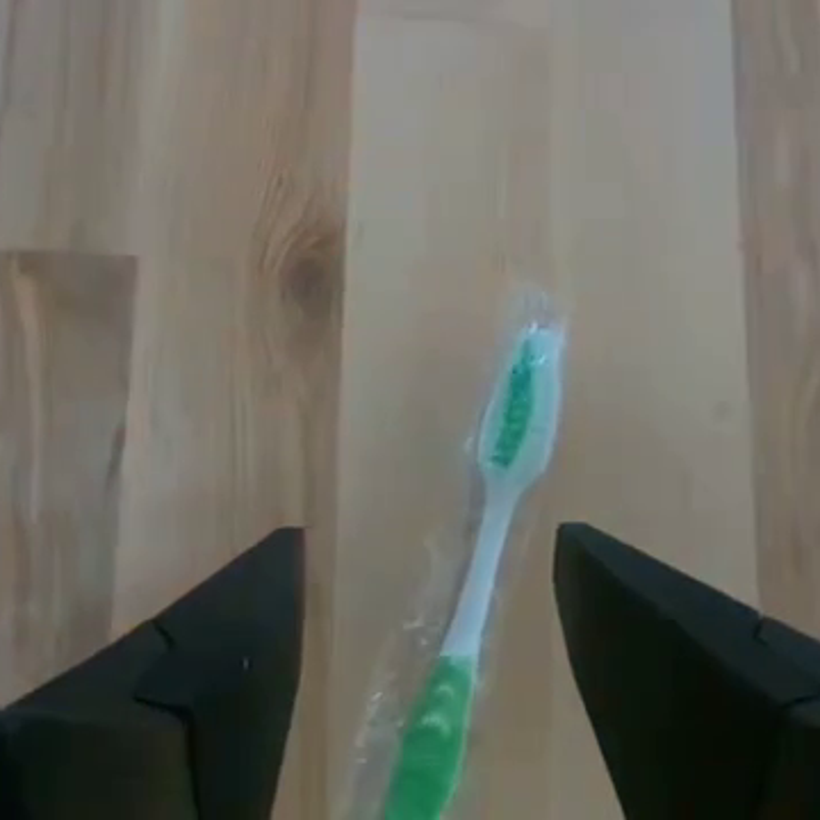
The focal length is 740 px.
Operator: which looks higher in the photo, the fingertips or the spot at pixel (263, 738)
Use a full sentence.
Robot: The fingertips are higher in the photo.
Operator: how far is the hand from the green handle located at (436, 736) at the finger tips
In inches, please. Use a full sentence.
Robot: Distance from the claw tips to the green handle located at (436, 736) is estimated at 2.1 inches.
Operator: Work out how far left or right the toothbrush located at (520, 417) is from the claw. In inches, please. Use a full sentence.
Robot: The horizontal offset in the image from the tool tip to the toothbrush located at (520, 417) is 0.8 inches to the right.
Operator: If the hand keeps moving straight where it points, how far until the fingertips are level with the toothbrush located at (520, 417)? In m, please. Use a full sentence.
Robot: Projected onto the approach axis, the distance from the fingertips to the toothbrush located at (520, 417) comes to 0.047 meters.
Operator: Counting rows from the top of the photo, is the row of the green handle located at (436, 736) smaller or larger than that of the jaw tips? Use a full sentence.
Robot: The row number is larger for the green handle located at (436, 736).
